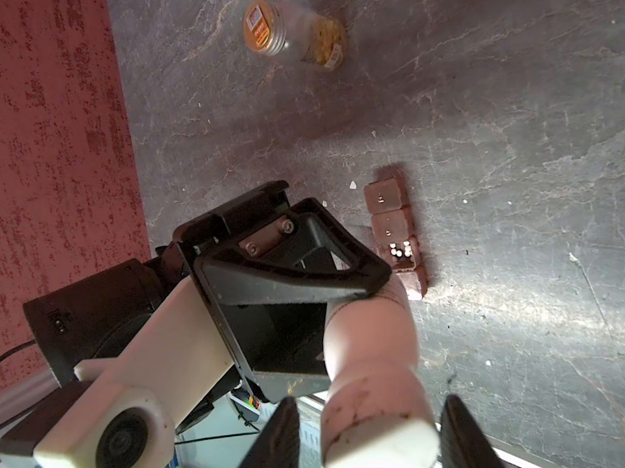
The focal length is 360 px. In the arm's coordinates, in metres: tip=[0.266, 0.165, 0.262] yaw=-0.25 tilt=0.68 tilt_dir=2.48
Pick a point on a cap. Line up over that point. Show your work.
Cap: pixel (378, 462)
Where the gripper would land: (360, 420)
Error right in the picture ~ 0.006 m
Error up in the picture ~ -0.009 m
Picture right, in the arm's axes = (cos(yaw), sin(yaw)) = (cos(-0.25), sin(-0.25)) = (0.969, -0.247)
Picture up, in the arm's axes = (-sin(yaw), cos(yaw)) = (0.247, 0.969)
Move = error right * picture right + error up * picture up = 0.006 * (0.969, -0.247) + (-0.009) * (0.247, 0.969) = (0.004, -0.010) m
New position = tip + move = (0.266, 0.165) + (0.004, -0.010) = (0.270, 0.155) m
Length of the move = sqrt(0.004**2 + (-0.010)**2) = 0.011 m
Lined up to begin with (within 0.02 m)? 0.011 < 0.02, so yes
